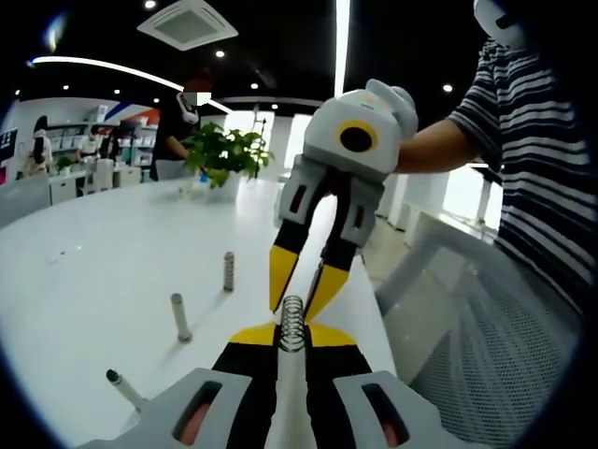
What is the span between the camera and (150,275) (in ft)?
0.78

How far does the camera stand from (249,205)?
2.509ft

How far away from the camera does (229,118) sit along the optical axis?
481.3 centimetres

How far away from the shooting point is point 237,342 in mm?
80

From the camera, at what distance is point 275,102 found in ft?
14.87

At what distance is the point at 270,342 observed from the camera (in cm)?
8.3

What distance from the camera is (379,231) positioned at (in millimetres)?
3965

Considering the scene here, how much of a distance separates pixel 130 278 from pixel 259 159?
0.71 meters

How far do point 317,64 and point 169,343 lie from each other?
13.151 ft

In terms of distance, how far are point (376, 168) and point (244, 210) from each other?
58.4 centimetres

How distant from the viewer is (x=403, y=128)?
0.12 meters

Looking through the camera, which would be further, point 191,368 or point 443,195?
point 443,195

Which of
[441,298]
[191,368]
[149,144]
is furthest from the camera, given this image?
[149,144]

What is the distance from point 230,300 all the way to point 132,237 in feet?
0.98

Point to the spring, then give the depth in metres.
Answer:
(291, 323), 0.112 metres

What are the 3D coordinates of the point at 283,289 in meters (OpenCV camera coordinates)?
(-0.008, 0.041, 0.137)

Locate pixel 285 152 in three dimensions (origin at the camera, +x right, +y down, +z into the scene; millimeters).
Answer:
(-253, -2088, 4920)

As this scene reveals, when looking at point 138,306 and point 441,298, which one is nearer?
point 138,306
